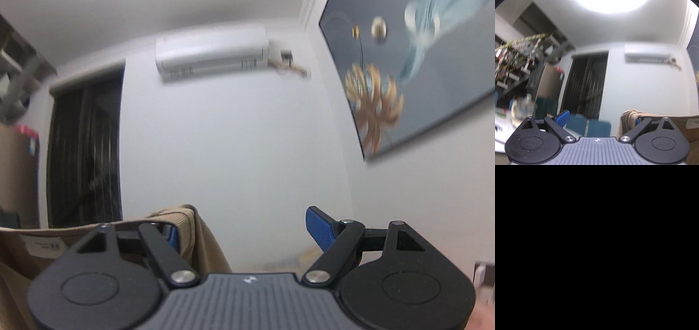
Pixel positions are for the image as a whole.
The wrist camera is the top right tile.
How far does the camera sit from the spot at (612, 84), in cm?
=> 164
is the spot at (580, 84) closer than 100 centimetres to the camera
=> No.
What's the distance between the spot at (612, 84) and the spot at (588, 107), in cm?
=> 61
